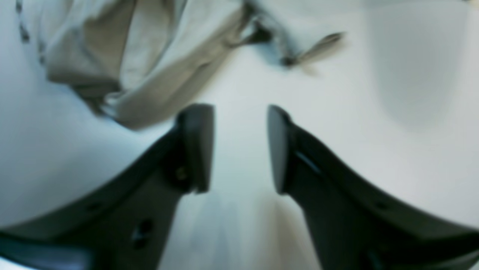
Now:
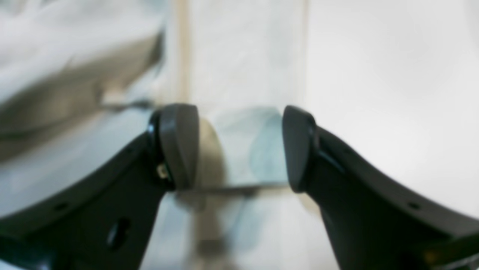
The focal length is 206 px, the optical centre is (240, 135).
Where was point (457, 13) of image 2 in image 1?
[364, 102]
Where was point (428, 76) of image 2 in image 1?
[355, 145]
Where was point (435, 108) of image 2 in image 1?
[365, 166]
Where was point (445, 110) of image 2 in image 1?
[373, 166]
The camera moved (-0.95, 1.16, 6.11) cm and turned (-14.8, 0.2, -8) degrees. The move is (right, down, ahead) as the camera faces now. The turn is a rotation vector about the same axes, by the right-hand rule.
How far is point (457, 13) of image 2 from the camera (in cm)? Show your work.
In image 1: (364, 102)
Lens distortion: too large to triangulate
Estimated depth ≈ 12.5 cm
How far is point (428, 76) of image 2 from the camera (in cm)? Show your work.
In image 1: (355, 145)
Lens distortion: small
With the camera's turn undone = (355, 145) rotated by (14.8, -0.2, 8) degrees = (357, 108)
Shift in x = 357 − 428 = -71 px
Pixels from centre = 357 − 240 = 117 px
Depth = (focal length × move right − pixels from centre × move ahead) ÷ shift = (206 × (-0.95) − 117 × 6.11) ÷ (-71) = (-195.7 − 714.87) ÷ (-71) = -910.57 ÷ (-71) = 12.8 cm
